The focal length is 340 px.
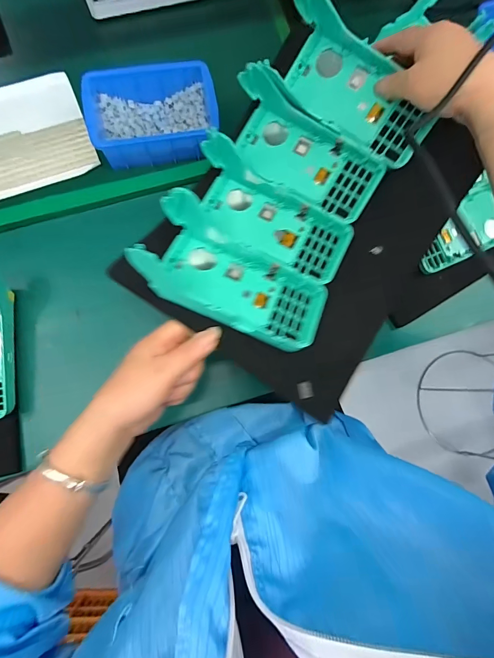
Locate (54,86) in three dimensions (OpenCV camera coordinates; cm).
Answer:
(-25.2, -31.9, 44.9)

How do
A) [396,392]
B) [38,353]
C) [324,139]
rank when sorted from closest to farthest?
[324,139]
[38,353]
[396,392]

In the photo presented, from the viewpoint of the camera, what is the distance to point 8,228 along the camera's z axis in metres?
0.423

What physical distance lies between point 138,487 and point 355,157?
0.460 metres

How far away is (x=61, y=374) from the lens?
42.6cm

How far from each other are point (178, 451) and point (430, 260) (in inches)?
15.79

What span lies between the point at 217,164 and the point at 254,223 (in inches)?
2.84

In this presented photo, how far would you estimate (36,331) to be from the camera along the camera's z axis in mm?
420

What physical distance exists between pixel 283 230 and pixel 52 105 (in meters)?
0.367

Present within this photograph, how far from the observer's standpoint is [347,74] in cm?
35.4

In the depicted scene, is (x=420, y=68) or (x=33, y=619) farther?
(x=420, y=68)

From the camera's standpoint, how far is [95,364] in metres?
0.446

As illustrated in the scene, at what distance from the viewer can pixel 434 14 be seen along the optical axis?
1.851 feet

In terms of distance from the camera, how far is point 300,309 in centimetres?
33.9

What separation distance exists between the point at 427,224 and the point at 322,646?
0.463 metres

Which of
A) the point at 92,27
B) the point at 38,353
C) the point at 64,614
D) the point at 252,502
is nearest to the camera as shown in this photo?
the point at 252,502

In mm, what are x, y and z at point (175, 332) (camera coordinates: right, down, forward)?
(-66, 3, 312)

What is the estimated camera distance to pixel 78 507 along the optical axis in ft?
0.929

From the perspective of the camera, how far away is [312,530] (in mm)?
247

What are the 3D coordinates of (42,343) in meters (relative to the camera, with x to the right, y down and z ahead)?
(-0.252, 0.018, 0.421)

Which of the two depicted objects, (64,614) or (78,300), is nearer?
(64,614)

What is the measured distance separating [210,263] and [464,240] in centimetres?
33.7

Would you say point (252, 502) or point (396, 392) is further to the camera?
point (396, 392)
